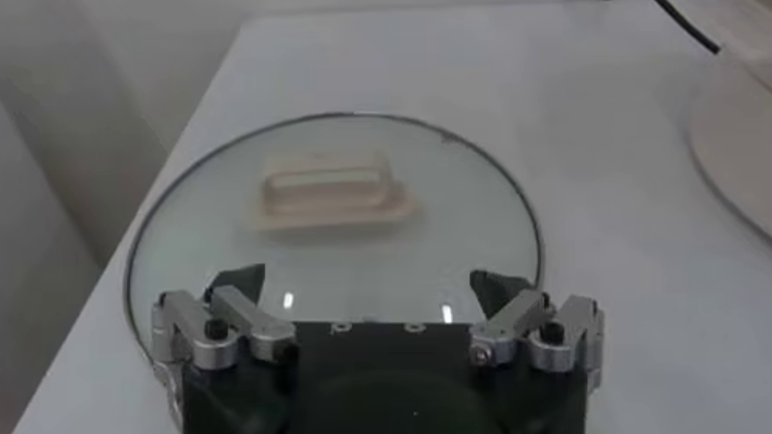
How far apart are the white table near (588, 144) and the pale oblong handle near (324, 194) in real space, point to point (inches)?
9.1 in
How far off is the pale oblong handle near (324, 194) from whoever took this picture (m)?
0.327 m
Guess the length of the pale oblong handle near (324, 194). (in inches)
3.8 in
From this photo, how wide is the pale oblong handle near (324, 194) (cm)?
4.6 cm
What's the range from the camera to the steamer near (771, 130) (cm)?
30.3 cm
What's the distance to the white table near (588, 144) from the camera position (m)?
0.415 m
